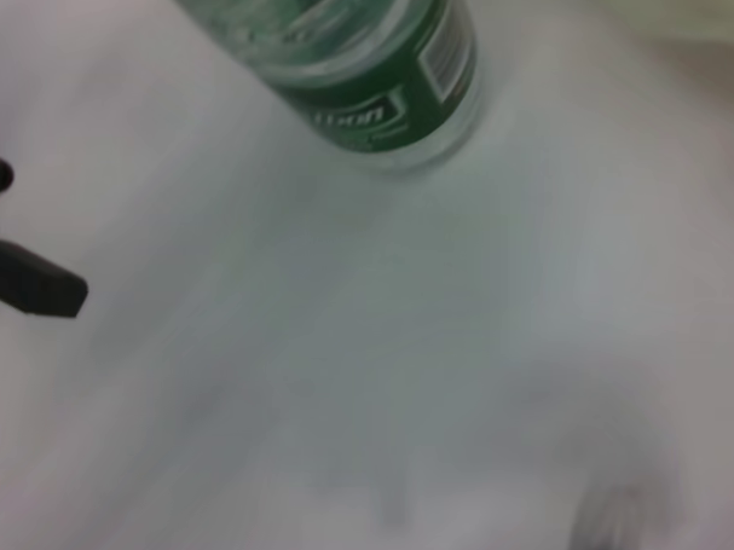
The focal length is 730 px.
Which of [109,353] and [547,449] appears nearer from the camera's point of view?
[547,449]

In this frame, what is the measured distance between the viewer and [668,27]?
23.4 centimetres

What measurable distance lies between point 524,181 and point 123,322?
0.153 m

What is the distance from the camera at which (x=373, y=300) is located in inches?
9.74

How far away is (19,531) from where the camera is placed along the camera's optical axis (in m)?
0.273

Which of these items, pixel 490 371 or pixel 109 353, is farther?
pixel 109 353

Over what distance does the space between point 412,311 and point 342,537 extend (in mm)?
76

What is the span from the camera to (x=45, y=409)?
10.92 inches

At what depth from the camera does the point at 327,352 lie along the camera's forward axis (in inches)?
9.82

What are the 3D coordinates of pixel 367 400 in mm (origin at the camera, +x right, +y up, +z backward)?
(0, -42, -243)

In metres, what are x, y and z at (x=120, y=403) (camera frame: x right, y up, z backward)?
(-0.090, -0.047, -0.269)

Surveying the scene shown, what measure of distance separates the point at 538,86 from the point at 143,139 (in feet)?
0.487

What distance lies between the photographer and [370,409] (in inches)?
9.53

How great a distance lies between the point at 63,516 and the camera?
269 millimetres

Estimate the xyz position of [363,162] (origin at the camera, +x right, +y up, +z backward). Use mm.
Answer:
(-1, 38, -248)

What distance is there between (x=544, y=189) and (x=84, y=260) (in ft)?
0.568

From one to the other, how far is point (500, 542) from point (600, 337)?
0.069 meters

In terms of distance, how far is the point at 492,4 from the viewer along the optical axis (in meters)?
0.252

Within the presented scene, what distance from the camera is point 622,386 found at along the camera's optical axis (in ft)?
0.725

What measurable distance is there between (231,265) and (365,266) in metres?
0.051

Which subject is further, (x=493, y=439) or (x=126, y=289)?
(x=126, y=289)
